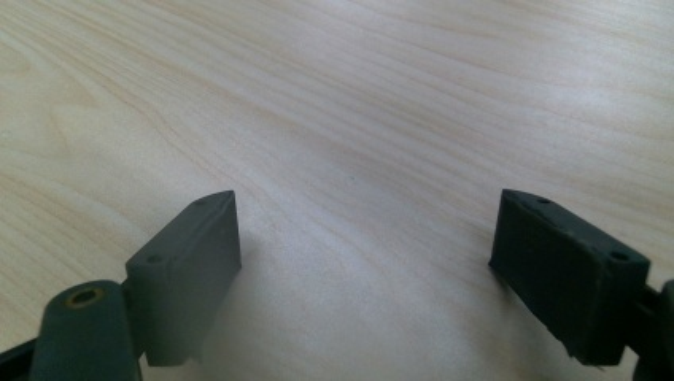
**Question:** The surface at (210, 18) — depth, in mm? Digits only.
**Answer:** 160

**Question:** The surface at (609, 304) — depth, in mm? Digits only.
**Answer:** 60

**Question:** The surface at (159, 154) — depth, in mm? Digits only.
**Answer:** 122

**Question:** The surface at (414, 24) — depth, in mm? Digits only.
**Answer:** 157

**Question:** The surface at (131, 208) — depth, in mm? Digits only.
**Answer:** 112

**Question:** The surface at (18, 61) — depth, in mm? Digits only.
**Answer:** 147

